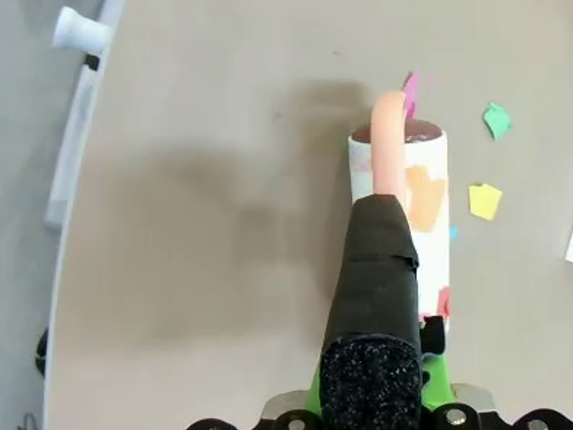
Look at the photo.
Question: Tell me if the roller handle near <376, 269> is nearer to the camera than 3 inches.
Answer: Nope.

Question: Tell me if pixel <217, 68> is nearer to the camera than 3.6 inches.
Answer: Nope.

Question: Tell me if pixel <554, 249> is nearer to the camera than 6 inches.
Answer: Nope.

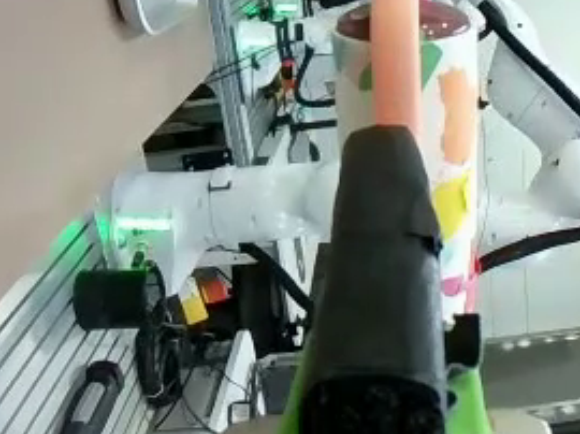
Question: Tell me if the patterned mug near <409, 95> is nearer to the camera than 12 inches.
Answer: Yep.

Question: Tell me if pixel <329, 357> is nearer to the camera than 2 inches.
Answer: Nope.

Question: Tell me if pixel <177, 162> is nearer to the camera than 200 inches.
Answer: Yep.

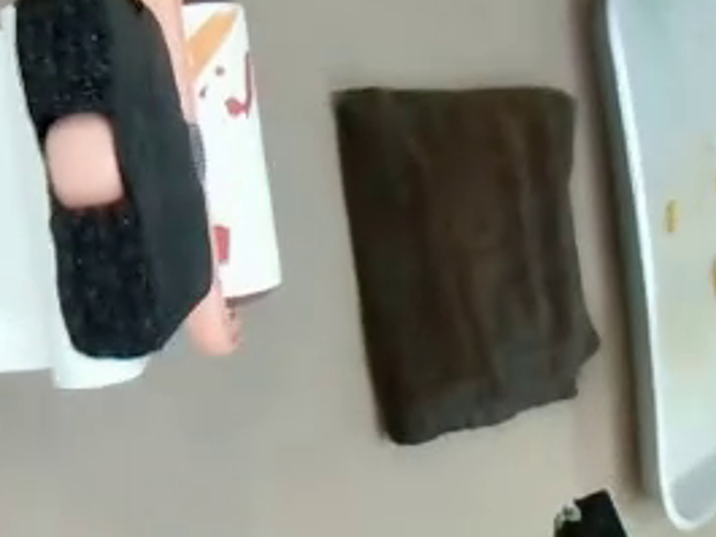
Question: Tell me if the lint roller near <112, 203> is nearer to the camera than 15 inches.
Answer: Yep.

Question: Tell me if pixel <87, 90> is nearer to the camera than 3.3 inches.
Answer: Nope.

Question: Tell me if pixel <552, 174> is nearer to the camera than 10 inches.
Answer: Nope.

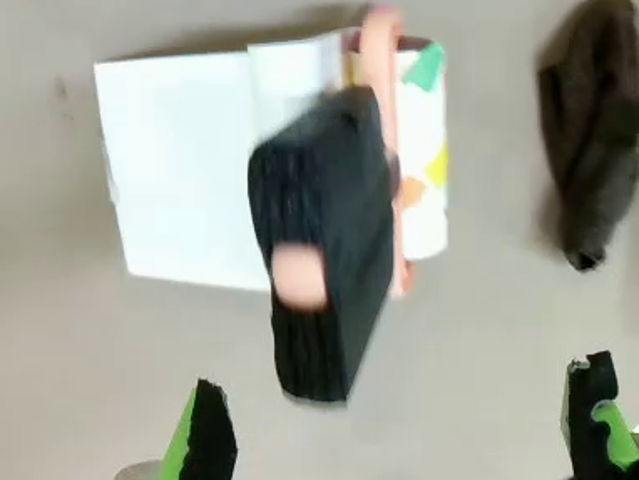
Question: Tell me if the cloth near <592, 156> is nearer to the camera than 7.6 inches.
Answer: Nope.

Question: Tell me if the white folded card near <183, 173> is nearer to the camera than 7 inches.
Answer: Nope.

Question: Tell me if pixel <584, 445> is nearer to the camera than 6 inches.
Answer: Yep.

